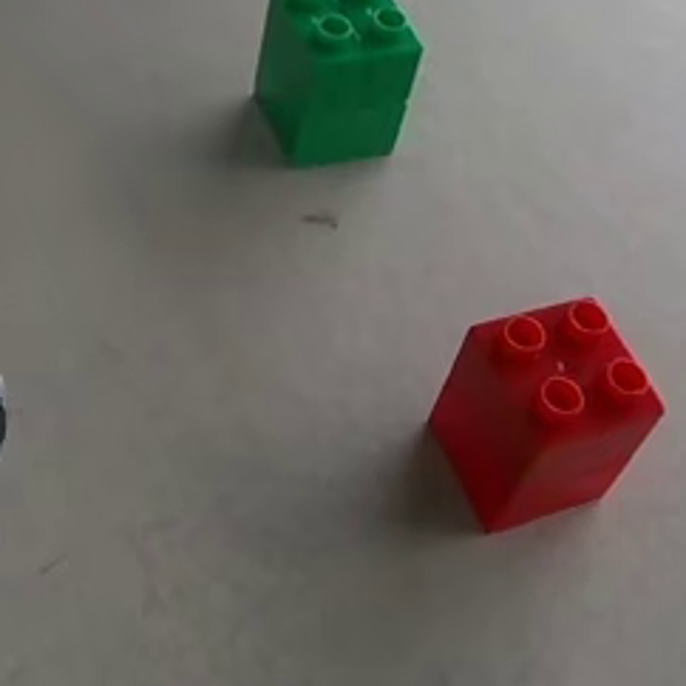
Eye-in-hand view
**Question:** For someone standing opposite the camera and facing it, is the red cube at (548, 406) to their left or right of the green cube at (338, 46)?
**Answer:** Left.

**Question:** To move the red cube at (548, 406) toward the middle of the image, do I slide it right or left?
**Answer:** Left.

